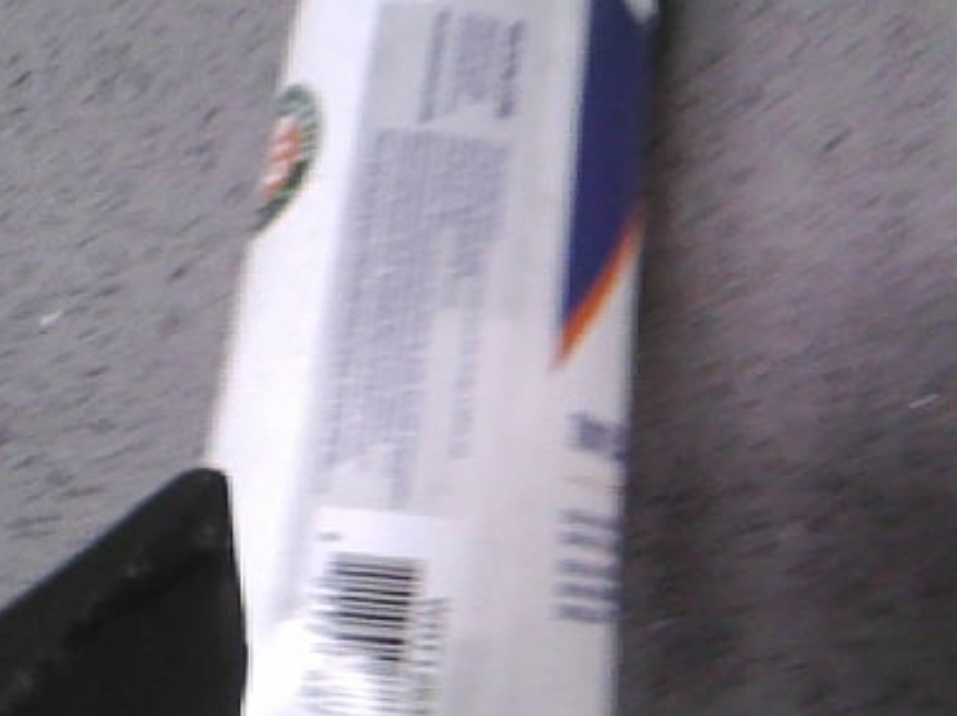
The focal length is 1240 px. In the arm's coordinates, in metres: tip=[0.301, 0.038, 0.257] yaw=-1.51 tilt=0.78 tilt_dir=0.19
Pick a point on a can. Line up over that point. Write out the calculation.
Can: at (419, 441)
Going straight down, the gripper lands at: (746, 651)
Offset right in the picture ≈ -0.046 m
Offset up in the picture ≈ 0.029 m
Picture right, in the arm's axes = (cos(yaw), sin(yaw)) = (cos(-1.51), sin(-1.51)) = (0.061, -0.998)
Picture up, in the arm's axes = (-sin(yaw), cos(yaw)) = (0.998, 0.061)
Move = offset right × picture right + offset up × picture up = -0.046 × (0.061, -0.998) + 0.029 × (0.998, 0.061) = (0.026, 0.048) m
Goal = tip + move = (0.301, 0.038) + (0.026, 0.048) = (0.327, 0.086) m
Length of the move = √(0.026² + 0.048²) = 0.055 m
Already lined up (within 0.02 m)? 0.055 ≥ 0.02, so no
